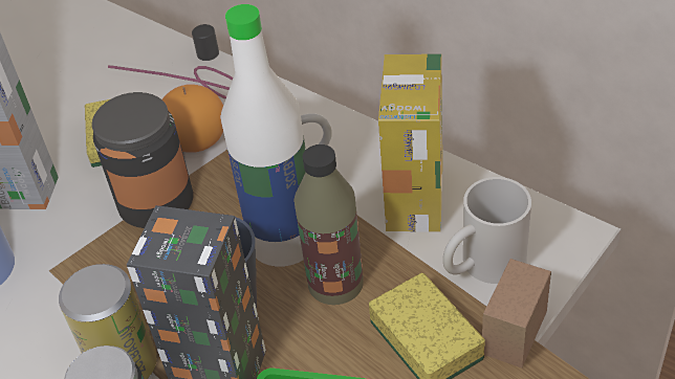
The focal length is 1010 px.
What is the depth value of the jar seen at [140, 156] (metres)?
1.040 meters

Measured from the camera, is point [242, 197] farther than point [594, 376]?
No

distance from camera to point [138, 255] (metres)?
0.828 meters

Estimate depth: the bottle seen at [263, 142]. (Unit: metres)
0.941 meters

